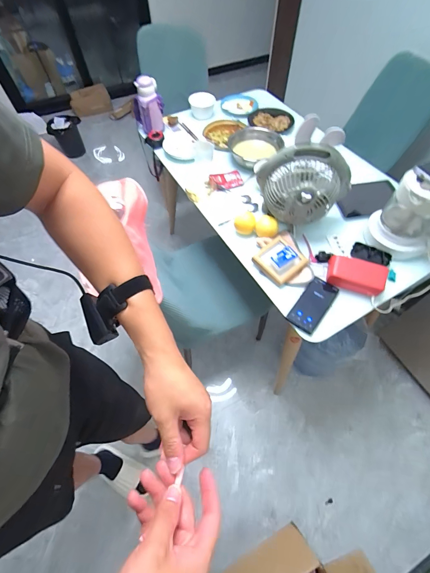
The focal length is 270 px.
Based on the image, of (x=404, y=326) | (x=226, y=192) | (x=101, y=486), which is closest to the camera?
(x=226, y=192)

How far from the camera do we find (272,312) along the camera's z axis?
4.802ft

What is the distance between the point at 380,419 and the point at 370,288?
87.6cm

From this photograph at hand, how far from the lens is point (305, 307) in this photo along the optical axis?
0.75 m

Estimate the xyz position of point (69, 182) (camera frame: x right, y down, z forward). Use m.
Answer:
(-0.177, -0.127, 0.334)

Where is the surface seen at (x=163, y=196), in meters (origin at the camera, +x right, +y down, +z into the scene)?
(-0.371, -0.639, 1.954)

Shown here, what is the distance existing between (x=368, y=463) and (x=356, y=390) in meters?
0.30

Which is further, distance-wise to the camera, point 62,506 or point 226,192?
point 226,192

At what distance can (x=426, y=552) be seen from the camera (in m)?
1.03

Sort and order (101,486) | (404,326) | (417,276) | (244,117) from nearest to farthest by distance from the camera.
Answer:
(417,276) → (101,486) → (244,117) → (404,326)

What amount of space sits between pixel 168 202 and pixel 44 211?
65.78 inches

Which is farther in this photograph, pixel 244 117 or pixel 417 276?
pixel 244 117

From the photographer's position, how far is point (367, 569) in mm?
736

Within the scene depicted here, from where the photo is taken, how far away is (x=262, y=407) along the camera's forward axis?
1314mm

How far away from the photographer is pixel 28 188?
11.09 inches

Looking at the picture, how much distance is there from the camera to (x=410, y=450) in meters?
1.22

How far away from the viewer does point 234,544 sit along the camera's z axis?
103.5cm

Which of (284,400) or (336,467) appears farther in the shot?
(284,400)

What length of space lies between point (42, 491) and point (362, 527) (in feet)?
3.81

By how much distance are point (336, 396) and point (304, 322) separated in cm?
82.9

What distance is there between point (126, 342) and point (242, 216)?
94.1 cm

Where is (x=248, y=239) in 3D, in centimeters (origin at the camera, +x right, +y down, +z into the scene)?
(10.9, -15.3, 88.9)

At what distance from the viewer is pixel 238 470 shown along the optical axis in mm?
1180
